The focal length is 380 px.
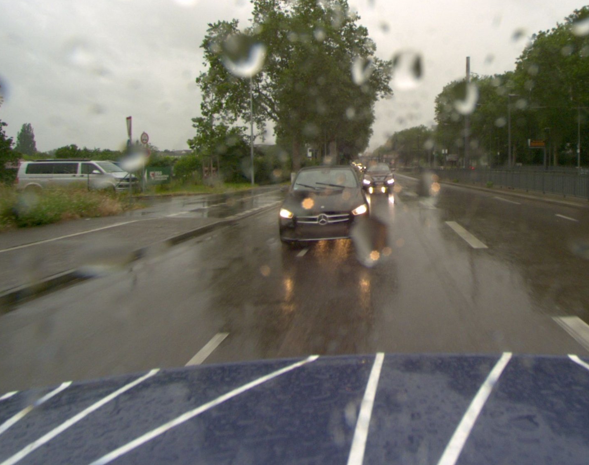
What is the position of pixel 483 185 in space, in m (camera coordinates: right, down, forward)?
(10.71, -2.51, 19.32)

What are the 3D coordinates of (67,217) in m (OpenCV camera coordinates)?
(-5.73, -0.55, 11.69)

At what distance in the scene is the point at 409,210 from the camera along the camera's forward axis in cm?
1248

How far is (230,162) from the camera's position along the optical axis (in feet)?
109

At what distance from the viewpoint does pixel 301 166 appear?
36157mm

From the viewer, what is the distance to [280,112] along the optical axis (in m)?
35.0

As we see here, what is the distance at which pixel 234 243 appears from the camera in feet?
29.8

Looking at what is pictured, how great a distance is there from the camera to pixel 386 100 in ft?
112

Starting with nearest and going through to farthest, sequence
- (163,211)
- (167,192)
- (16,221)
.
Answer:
(16,221) < (163,211) < (167,192)

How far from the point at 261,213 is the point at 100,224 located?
4.67 metres

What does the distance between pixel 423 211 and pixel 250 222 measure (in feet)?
18.2

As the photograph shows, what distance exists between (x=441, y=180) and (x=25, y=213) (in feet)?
85.3

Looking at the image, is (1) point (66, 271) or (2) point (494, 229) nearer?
(1) point (66, 271)

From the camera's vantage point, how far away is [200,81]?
903 inches

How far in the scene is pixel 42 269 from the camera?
7230 mm

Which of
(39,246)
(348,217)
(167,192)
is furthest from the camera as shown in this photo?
(167,192)

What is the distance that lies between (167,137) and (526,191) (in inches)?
716

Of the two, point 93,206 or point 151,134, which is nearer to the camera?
point 93,206

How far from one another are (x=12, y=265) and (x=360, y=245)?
582cm

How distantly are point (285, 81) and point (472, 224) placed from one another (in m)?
21.3

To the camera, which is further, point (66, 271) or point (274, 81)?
point (274, 81)

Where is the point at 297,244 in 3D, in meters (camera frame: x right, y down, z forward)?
(0.14, 0.19, 7.11)

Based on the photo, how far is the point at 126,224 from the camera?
38.7 ft
